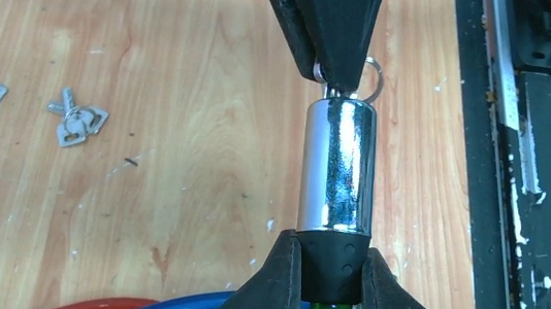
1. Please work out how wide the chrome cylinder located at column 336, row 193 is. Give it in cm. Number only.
2
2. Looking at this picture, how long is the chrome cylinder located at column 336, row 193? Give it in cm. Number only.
4
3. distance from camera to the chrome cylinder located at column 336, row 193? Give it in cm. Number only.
12
